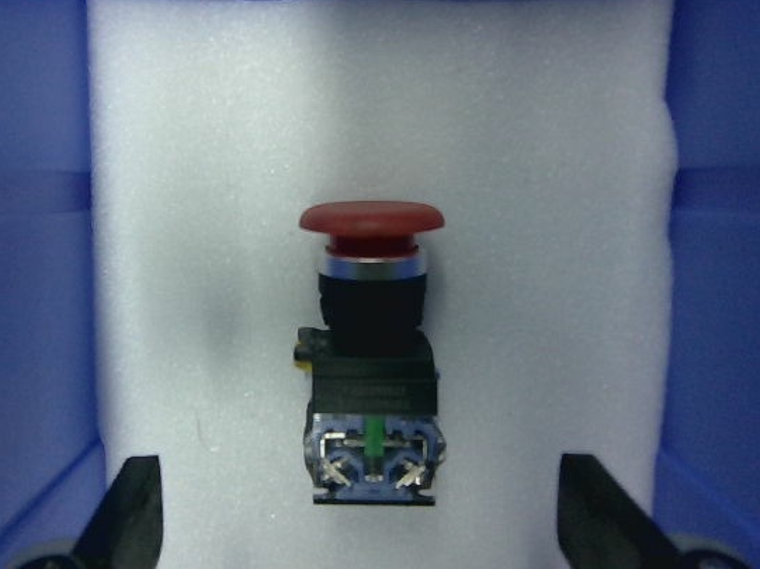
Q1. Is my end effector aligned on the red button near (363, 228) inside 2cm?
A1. No

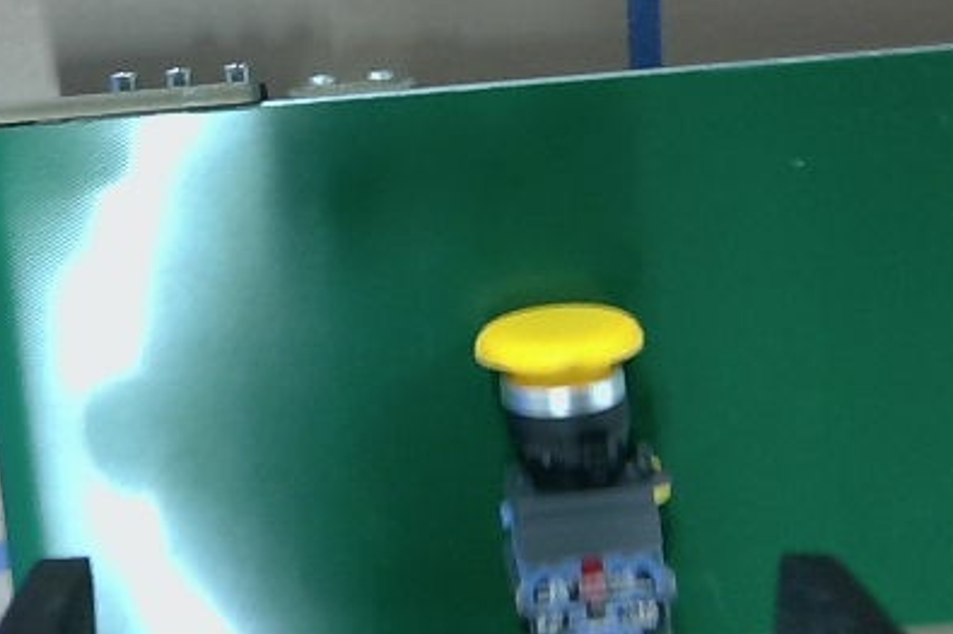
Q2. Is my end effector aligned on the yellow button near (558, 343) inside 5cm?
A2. Yes

